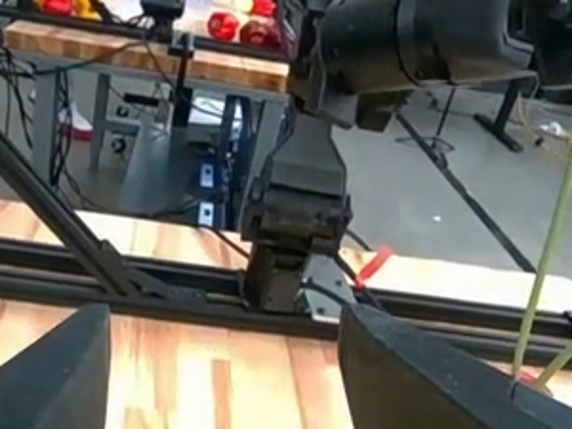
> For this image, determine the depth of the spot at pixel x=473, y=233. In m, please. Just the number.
3.110
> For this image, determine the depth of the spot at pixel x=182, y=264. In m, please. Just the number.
0.619
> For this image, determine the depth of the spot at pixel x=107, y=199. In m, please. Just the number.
2.429
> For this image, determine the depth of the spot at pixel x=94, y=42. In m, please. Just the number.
1.420
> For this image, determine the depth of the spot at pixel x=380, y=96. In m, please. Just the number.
0.407
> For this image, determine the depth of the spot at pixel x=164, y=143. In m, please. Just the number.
2.834
